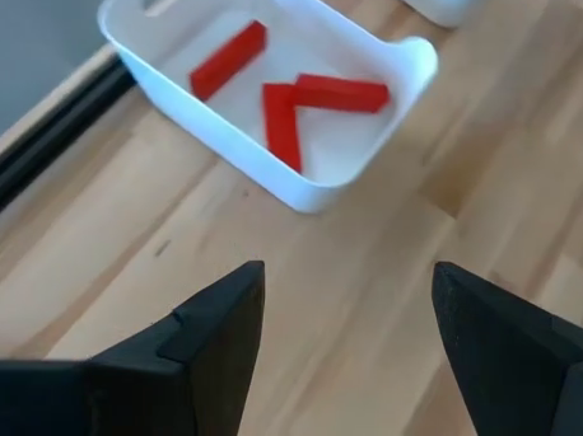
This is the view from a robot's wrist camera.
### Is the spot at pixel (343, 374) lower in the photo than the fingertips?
Yes.

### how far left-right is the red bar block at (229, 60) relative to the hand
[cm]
8.2 cm left, approximately.

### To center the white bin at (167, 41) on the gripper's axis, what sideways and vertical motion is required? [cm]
Move the gripper 13.2 cm left and 7.1 cm up.

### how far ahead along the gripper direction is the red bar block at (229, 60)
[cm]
Around 25.2 cm to go.

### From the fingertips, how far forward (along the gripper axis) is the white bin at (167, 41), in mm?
The white bin at (167, 41) is 257 mm ahead.

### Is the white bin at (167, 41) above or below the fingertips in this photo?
In the photo, the white bin at (167, 41) is above the fingertips.

